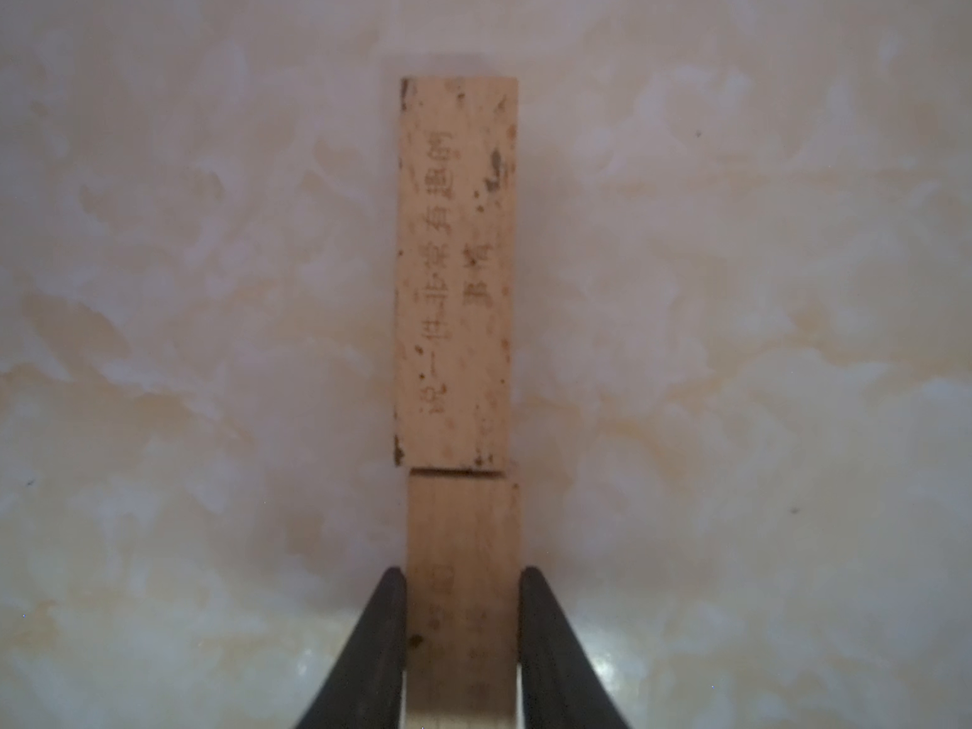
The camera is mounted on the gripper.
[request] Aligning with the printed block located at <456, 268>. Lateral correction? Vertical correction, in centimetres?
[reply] You'd go 0.1 cm left and 6.4 cm up.
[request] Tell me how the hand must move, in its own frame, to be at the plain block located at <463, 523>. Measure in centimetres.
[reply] The move is 0.0 cm left, 2.2 cm up and 0.2 cm back.
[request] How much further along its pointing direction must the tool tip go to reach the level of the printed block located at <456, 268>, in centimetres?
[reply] Close to 1.7 cm.
